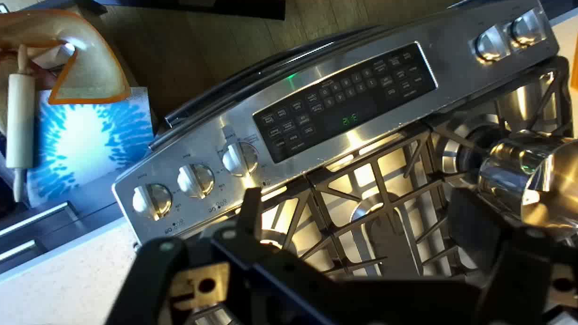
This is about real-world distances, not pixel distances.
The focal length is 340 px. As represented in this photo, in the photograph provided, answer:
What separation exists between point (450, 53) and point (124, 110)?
81.9 centimetres

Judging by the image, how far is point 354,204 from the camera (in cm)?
60.6

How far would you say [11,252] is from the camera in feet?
2.059

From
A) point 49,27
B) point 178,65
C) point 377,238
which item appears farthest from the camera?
point 178,65

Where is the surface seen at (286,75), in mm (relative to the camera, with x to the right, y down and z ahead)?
(-4, -133, 529)

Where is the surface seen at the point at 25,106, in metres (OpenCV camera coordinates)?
(-0.687, -0.146, 0.901)

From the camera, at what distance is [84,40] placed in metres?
0.903

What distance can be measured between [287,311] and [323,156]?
46.4 cm

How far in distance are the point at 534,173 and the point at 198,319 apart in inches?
22.83

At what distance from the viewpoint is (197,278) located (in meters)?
0.110

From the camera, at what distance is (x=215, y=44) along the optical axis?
4.040 ft

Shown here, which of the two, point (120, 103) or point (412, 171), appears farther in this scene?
point (120, 103)

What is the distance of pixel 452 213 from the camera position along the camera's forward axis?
156 millimetres

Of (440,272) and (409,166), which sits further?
(440,272)

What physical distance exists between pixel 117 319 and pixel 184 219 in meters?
0.451

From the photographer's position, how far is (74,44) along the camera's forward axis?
2.981ft

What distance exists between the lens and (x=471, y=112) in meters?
0.598

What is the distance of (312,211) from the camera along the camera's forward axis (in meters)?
0.577

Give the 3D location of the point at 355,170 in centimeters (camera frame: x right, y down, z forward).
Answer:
(11.2, 1.3, 58.1)

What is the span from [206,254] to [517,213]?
0.606 metres

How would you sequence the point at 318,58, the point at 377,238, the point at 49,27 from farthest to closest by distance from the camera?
the point at 49,27, the point at 377,238, the point at 318,58

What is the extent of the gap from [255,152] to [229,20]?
868 mm
